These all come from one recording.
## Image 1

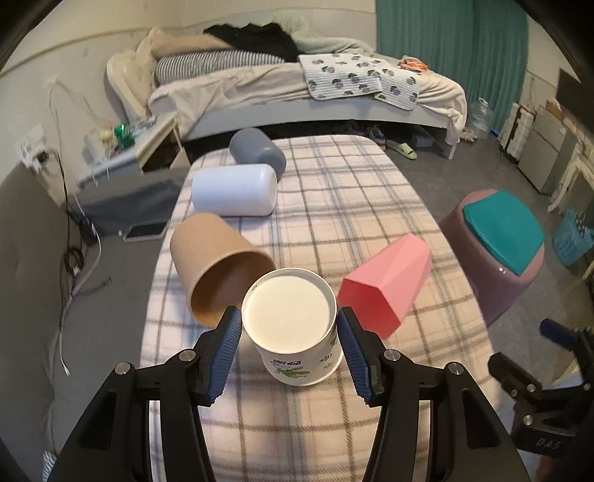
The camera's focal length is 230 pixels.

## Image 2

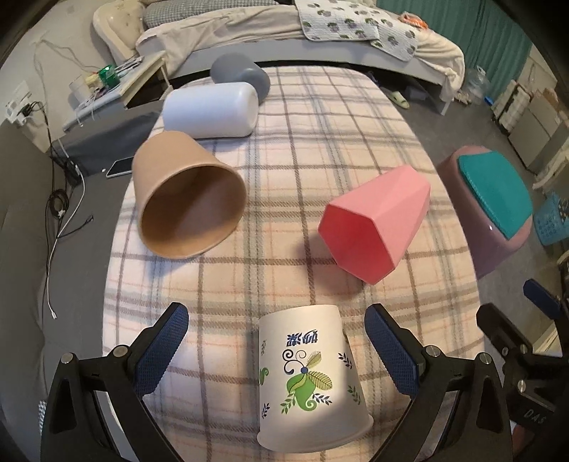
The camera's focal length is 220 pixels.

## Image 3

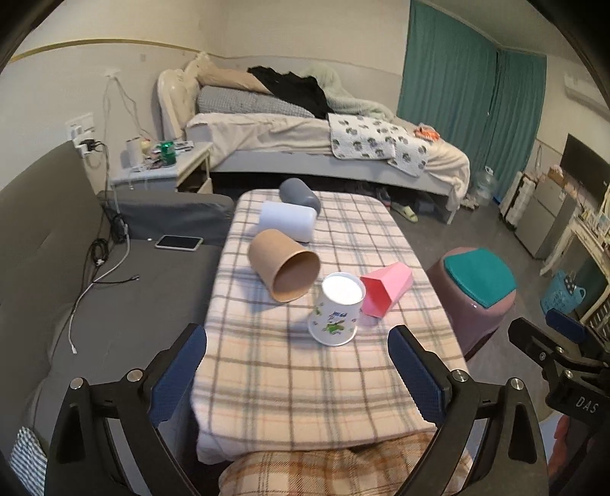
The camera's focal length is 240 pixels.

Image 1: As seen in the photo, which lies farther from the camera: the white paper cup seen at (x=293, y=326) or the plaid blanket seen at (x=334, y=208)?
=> The plaid blanket lies farther out.
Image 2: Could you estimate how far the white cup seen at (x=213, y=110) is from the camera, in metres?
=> 0.195 metres from the camera.
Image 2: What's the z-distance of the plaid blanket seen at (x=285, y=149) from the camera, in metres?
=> About 0.230 metres from the camera.
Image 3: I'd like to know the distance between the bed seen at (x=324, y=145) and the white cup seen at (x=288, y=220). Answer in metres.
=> Close to 1.069 metres.
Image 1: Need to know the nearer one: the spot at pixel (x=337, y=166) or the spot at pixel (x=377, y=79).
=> The spot at pixel (x=337, y=166), it seems.
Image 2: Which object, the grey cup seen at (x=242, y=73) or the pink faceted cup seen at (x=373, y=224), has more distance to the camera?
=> The grey cup is deeper.
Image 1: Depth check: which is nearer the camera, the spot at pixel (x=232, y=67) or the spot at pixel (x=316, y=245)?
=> The spot at pixel (x=316, y=245) is nearer the lens.
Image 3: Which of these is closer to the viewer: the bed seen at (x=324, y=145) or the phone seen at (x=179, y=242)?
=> The phone, it seems.
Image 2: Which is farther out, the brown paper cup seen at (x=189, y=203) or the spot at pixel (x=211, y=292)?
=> The brown paper cup seen at (x=189, y=203) lies farther out.
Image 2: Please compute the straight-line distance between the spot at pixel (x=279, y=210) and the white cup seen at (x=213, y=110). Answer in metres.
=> It comes to 0.131 metres.
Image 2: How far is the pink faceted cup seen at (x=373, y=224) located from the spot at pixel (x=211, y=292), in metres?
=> My estimate is 0.132 metres.
